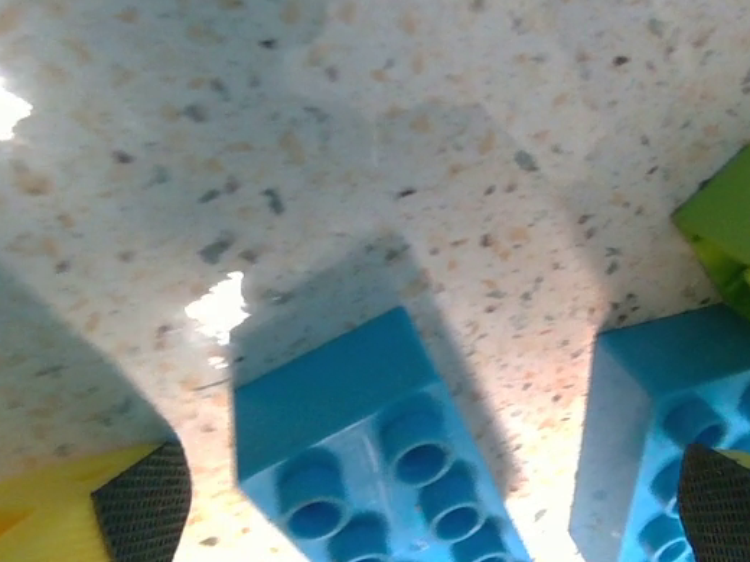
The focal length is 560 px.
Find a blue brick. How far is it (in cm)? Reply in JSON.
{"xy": [359, 458], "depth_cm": 8.0}
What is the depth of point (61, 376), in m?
0.080
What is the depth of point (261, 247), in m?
0.080
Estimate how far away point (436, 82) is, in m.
0.076
